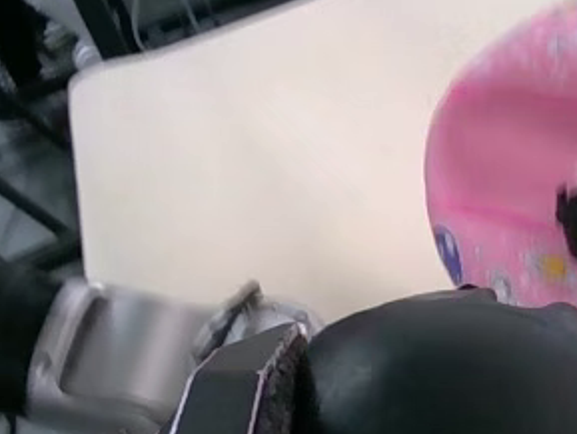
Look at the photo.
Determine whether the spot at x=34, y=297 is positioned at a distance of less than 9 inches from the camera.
No.
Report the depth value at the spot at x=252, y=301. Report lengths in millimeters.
Around 325 millimeters.
